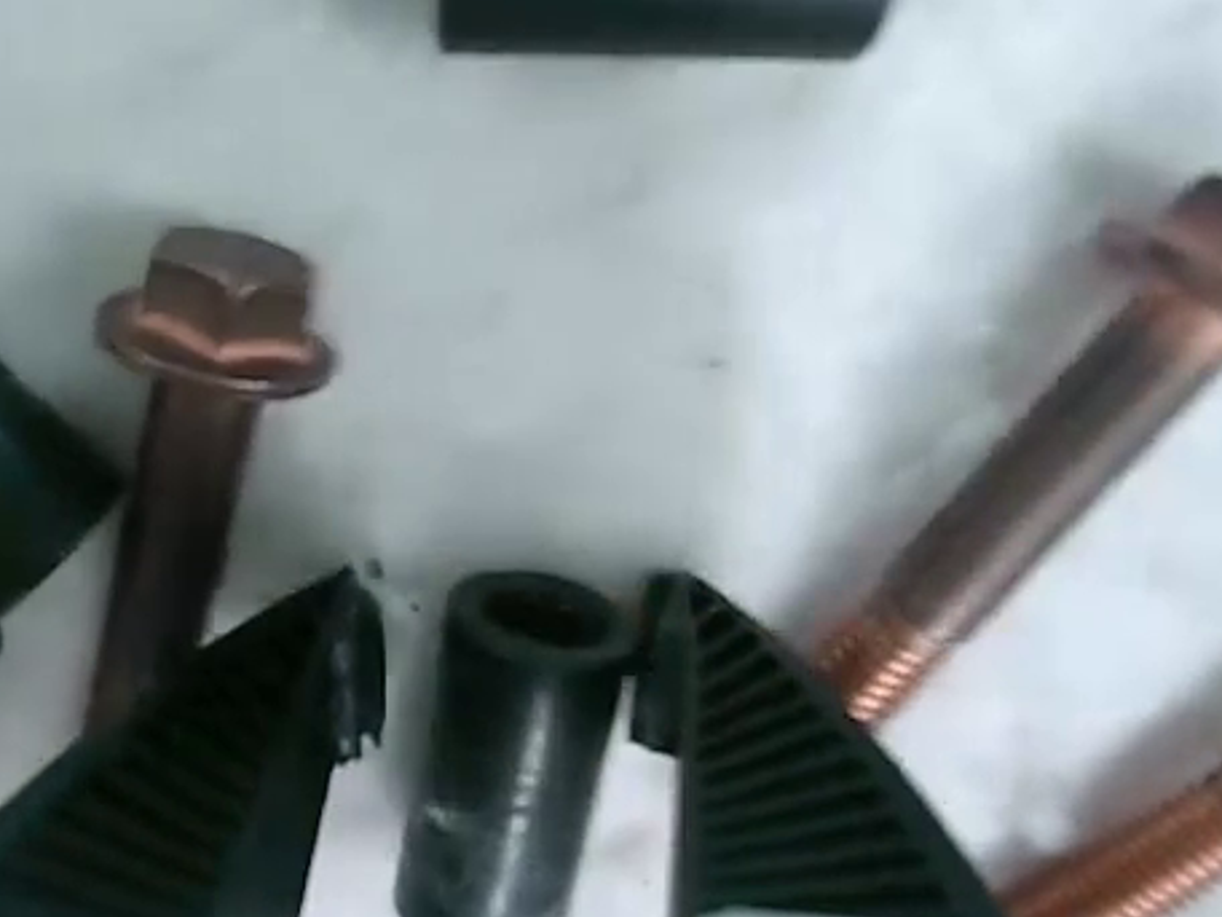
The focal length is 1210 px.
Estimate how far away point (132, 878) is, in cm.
8.9
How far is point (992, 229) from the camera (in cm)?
11.0
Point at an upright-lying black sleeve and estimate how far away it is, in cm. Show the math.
Pixel: (507, 773)
Opposite edges: (425, 755), (599, 787)
Apparent span = √((599 - 425)² + (787 - 755)²) = 177 px
Real span ≈ 1.8 cm
Depth = focal length × real span / apparent span = 1210 × 1.8 / 177 = 12.3 cm
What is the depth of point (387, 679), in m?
0.132
